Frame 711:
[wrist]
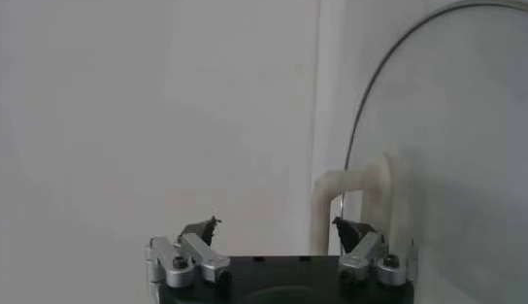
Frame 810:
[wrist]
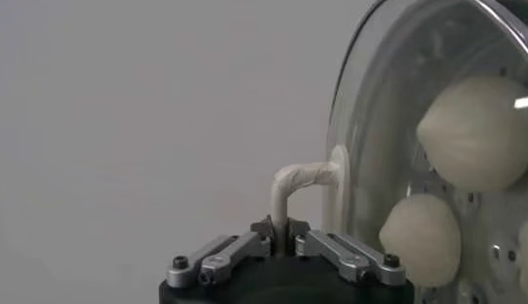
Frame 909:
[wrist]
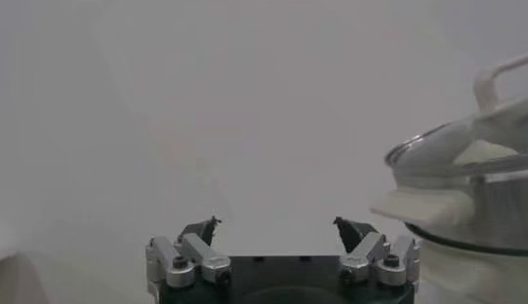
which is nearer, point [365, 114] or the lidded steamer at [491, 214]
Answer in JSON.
{"estimate": "lidded steamer at [491, 214]"}
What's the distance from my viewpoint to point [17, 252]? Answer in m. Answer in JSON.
{"estimate_m": 0.553}
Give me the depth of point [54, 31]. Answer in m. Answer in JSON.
{"estimate_m": 0.511}
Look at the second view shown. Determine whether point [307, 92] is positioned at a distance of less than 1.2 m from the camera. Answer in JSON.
{"estimate": true}
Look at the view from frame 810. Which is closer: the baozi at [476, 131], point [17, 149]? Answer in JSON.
{"estimate": "baozi at [476, 131]"}
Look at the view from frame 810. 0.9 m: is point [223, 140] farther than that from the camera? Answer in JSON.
{"estimate": false}
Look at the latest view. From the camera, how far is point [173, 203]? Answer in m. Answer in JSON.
{"estimate_m": 0.552}
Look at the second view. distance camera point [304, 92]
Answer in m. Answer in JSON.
{"estimate_m": 0.499}
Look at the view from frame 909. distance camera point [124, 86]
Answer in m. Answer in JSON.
{"estimate_m": 0.525}
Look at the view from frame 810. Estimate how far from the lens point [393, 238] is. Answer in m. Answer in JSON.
{"estimate_m": 0.261}
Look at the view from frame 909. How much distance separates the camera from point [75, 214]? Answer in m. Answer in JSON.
{"estimate_m": 0.548}
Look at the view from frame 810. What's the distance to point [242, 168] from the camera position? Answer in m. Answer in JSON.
{"estimate_m": 0.485}
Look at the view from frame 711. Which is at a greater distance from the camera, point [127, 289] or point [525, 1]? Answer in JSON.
{"estimate": "point [127, 289]"}
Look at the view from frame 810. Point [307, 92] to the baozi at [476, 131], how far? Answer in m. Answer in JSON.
{"estimate_m": 0.314}
